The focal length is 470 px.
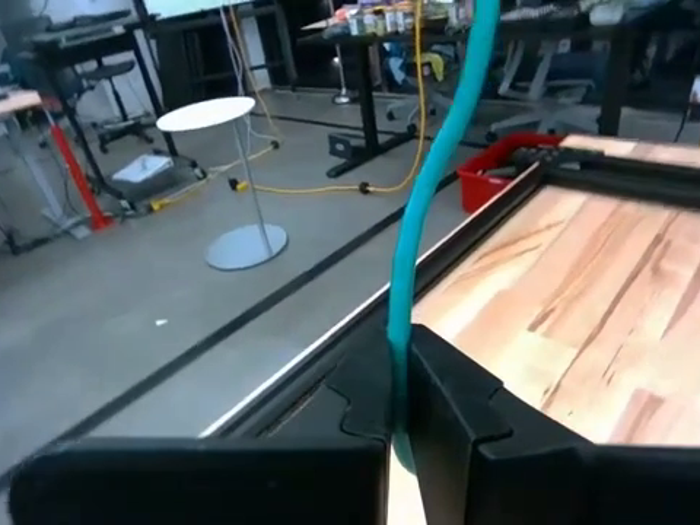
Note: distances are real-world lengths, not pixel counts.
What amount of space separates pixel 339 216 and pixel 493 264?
1959 millimetres

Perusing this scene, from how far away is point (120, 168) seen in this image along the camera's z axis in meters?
3.321

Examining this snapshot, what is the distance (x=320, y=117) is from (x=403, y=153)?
1266 mm

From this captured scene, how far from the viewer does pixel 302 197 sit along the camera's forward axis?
8.828 ft

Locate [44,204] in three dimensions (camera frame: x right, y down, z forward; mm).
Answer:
(-1988, -374, 3007)

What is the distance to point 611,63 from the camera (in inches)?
74.20

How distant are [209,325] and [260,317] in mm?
198

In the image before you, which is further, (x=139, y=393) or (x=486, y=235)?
(x=139, y=393)

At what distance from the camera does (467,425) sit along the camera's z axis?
0.202ft

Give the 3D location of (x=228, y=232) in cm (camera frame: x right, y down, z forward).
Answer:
(-63.0, -15.4, 242.2)

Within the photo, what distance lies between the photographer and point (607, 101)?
1977 millimetres

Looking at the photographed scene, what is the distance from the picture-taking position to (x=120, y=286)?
6.935 feet

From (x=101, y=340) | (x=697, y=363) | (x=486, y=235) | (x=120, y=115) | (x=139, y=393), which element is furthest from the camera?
(x=120, y=115)

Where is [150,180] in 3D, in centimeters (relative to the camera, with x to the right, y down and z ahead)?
(-126.5, -52.2, 296.3)

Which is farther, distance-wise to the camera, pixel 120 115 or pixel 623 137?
pixel 120 115

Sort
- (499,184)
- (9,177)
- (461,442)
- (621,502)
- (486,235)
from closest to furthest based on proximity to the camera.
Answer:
(621,502), (461,442), (486,235), (499,184), (9,177)

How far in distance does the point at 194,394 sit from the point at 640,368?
54.39 inches

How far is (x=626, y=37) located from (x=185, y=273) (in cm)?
192.7

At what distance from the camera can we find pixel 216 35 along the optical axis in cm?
452.2

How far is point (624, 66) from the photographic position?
1.866m

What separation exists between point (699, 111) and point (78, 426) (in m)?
3.481

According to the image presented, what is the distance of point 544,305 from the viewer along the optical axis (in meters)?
0.418

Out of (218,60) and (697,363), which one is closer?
(697,363)
